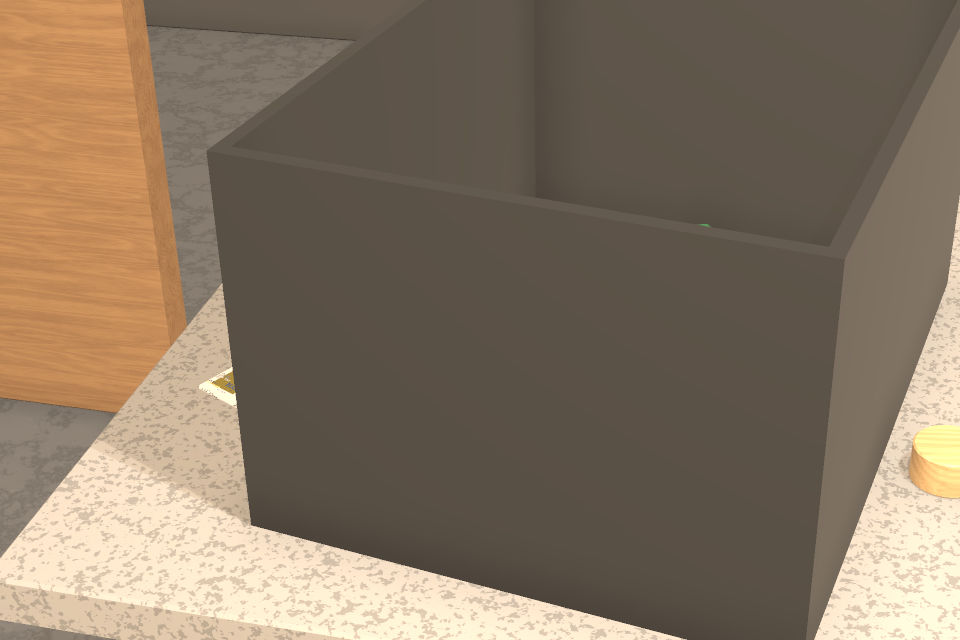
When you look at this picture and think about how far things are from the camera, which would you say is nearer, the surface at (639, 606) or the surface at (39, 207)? The surface at (639, 606).
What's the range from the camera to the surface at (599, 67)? 1096 millimeters.
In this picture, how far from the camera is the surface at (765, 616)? 757 millimeters.
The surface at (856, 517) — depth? 849 millimeters.
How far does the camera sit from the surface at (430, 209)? 723 millimeters.
